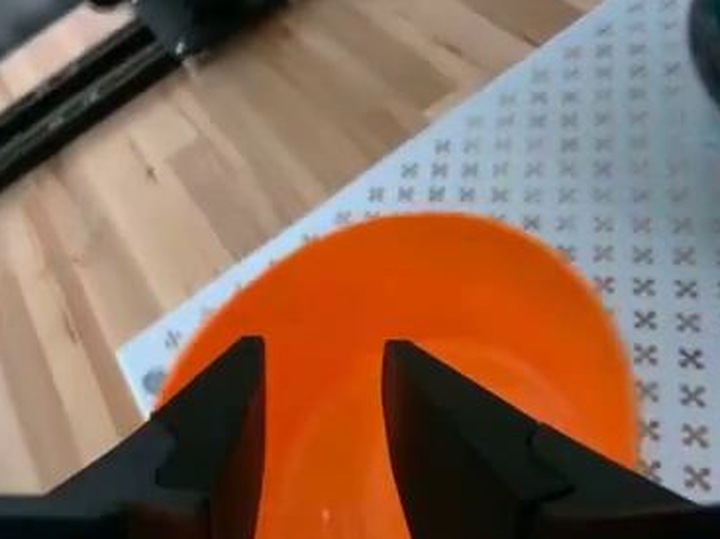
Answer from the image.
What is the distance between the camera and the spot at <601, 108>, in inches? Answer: 9.6 inches
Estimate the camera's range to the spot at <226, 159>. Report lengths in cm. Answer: 46.5 centimetres
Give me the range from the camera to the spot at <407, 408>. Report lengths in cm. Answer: 9.4 centimetres
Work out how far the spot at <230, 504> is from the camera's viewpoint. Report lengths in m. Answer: 0.067 metres
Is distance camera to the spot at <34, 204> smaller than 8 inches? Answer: no
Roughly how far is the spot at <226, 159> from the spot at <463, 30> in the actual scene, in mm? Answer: 197 millimetres
